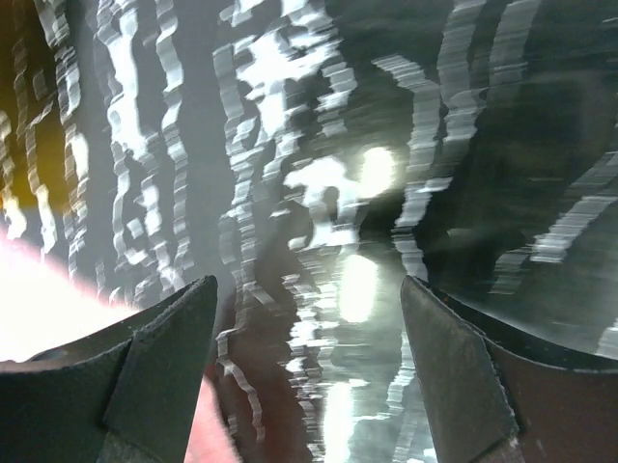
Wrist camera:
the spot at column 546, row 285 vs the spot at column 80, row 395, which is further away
the spot at column 546, row 285
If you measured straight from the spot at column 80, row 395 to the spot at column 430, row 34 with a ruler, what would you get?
14.2 centimeters
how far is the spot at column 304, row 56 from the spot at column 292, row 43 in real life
0.8 centimeters
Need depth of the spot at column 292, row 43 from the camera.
15.5 centimeters
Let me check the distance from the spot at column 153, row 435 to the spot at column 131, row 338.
2.5 centimeters
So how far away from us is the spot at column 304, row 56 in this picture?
15.4 centimeters
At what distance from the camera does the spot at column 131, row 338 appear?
8.5 centimeters
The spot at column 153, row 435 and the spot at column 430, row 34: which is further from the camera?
the spot at column 430, row 34
